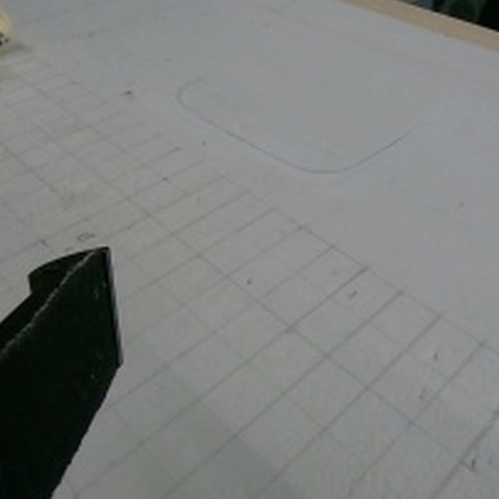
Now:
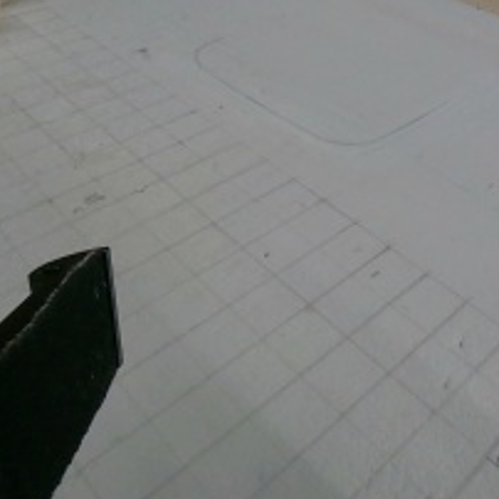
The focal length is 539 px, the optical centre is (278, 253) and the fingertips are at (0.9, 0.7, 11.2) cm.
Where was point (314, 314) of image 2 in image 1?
[296, 336]
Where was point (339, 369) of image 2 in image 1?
[320, 386]
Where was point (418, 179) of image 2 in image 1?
[392, 202]
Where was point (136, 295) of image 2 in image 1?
[127, 326]
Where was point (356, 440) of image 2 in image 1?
[338, 452]
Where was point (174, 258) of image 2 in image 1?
[161, 289]
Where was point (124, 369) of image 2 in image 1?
[118, 393]
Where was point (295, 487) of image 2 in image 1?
out of view
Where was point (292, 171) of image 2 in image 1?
[272, 201]
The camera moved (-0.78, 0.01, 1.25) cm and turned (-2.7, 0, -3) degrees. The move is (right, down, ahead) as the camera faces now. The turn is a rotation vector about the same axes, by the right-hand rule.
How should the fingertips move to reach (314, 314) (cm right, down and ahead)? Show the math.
Same point in image 1: (296, 336)
Lens distortion: small
Without the rotation = (296, 336) rotated by (2.7, 0, 3) degrees = (292, 311)
Parallax in x = 292 - 314 = -22 px
Pixels from centre = 292 - 278 = 14 px
Depth = (focal length * move right - pixels from centre * move ahead) / parallax = (539 * (-0.78) - 14 * 1.25) / (-22) = (-420.42 - 17.5) / (-22) = -437.92 / (-22) = 19.9 cm
Right of the camera = (x - centre x) * depth / focal length = (314 - 278) * 19.9 / 539 = 1.3 cm
Down from the camera = (y - centre y) * depth / focal length = (314 - 253) * 19.9 / 539 = 2.3 cm
From the fingertips = (right, down, depth) - fingertips = (1.3, 2.3, 19.9) - (0.9, 0.7, 11.2) = (0.4, 1.6, 8.7) cm
Would the fingertips close on that exact spot? no
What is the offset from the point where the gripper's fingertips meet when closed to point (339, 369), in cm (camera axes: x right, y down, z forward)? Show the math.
Same point in image 1: (320, 386)
Lens distortion: small
Without the rotation = (320, 386) rotated by (2.7, 0, 3) degrees = (313, 361)
Parallax in x = 313 - 339 = -26 px
Pixels from centre = 313 - 278 = 35 px
Depth = (focal length * move right - pixels from centre * move ahead) / parallax = (539 * (-0.78) - 35 * 1.25) / (-26) = (-420.42 - 43.75) / (-26) = -464.17 / (-26) = 17.9 cm
Right of the camera = (x - centre x) * depth / focal length = (339 - 278) * 17.9 / 539 = 2.0 cm
Down from the camera = (y - centre y) * depth / focal length = (369 - 253) * 17.9 / 539 = 3.9 cm
From the fingertips = (right, down, depth) - fingertips = (2.0, 3.9, 17.9) - (0.9, 0.7, 11.2) = (1.1, 3.2, 6.7) cm
Would the fingertips close on that exact spot? no
